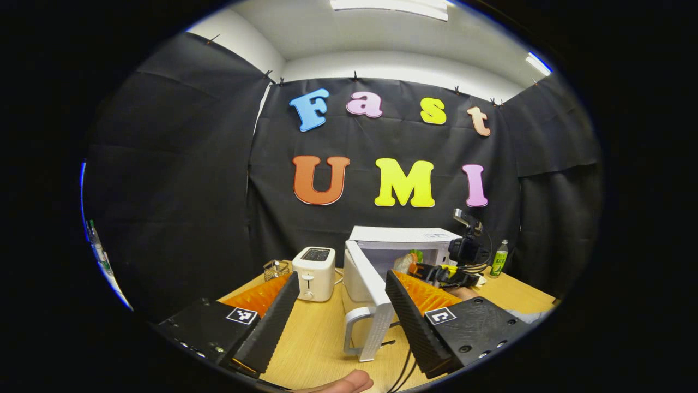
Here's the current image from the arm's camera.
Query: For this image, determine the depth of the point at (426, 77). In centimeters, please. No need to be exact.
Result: 96 centimeters from the camera.
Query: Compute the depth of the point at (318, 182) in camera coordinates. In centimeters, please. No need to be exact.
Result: It's 91 centimeters away.
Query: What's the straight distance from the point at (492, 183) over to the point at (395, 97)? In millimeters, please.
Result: Close to 876 millimeters.
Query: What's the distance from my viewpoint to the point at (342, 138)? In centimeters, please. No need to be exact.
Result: Its depth is about 92 centimeters.
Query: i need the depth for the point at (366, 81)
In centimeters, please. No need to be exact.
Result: 93 centimeters from the camera.
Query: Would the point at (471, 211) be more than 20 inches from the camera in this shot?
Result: Yes
